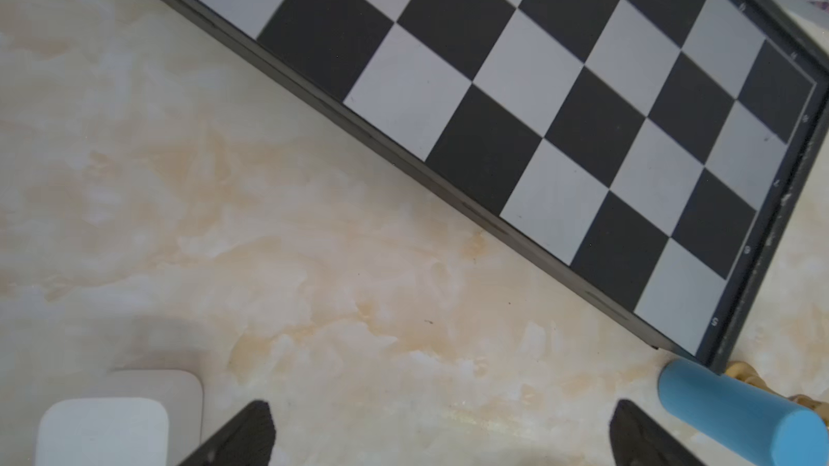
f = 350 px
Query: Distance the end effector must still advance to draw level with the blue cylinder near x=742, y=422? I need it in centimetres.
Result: 3.5 cm
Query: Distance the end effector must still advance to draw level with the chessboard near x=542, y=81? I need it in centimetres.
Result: 9.1 cm
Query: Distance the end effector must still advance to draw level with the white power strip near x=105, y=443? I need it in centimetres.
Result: 1.4 cm
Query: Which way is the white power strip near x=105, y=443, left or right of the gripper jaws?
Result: left
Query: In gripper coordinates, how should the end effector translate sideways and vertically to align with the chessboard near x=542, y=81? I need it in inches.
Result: right 1.6 in and up 2.8 in
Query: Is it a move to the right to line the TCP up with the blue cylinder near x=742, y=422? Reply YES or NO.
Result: YES
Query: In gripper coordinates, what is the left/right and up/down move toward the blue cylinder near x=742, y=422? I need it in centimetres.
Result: right 12.8 cm and down 5.0 cm
